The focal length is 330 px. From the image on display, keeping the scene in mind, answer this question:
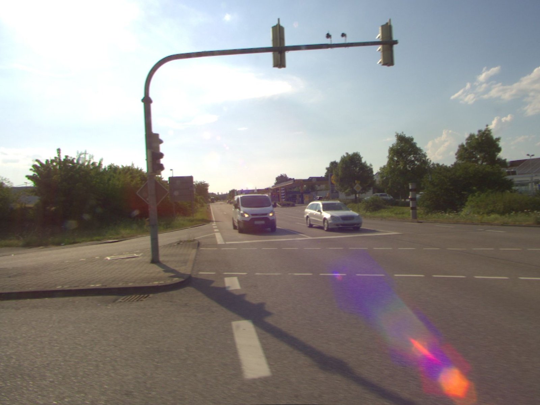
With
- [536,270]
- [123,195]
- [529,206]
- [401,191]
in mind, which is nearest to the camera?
[536,270]

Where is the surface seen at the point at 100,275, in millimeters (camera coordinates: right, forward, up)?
(-3730, 7473, -1553)

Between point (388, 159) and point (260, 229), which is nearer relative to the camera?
point (260, 229)

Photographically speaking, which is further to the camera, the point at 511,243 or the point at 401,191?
the point at 401,191

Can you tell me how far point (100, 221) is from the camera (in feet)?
84.4

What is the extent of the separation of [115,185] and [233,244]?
18470 mm

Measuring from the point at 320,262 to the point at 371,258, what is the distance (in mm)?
1431

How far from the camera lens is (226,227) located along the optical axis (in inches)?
864

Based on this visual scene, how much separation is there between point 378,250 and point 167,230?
50.5 feet

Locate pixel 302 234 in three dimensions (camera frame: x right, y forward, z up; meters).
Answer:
(1.58, 15.64, -1.46)

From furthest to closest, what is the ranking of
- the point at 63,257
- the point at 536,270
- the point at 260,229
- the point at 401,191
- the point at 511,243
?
the point at 401,191 → the point at 260,229 → the point at 63,257 → the point at 511,243 → the point at 536,270

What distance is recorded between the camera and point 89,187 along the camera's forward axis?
2430 centimetres

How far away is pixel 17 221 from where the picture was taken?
21627mm

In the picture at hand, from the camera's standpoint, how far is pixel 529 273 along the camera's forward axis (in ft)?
20.6

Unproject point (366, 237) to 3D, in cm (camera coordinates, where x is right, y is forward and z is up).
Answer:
(408, 1375, -140)

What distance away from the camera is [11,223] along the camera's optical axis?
69.8 feet

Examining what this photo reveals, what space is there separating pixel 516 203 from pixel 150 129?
22383mm

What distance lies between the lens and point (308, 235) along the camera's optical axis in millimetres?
15054

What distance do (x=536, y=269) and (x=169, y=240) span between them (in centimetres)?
1317

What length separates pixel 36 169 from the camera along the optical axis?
23054 millimetres

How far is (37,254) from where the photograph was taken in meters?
12.8

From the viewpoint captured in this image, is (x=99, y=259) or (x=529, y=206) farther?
(x=529, y=206)

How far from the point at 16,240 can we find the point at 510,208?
2790 centimetres
